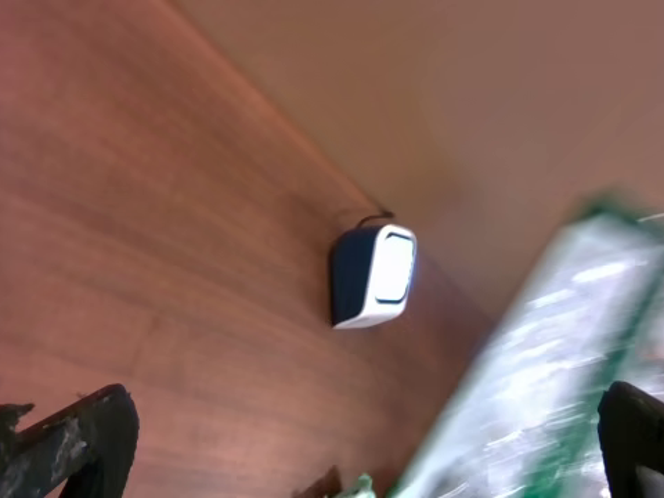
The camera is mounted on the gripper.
distance camera to the spot at x=147, y=257: 0.37 meters
range to the spot at x=549, y=101: 0.46 meters
farther from viewpoint the spot at x=482, y=302 vs the spot at x=7, y=181: the spot at x=482, y=302
the spot at x=46, y=199 depth estimate: 0.32 meters
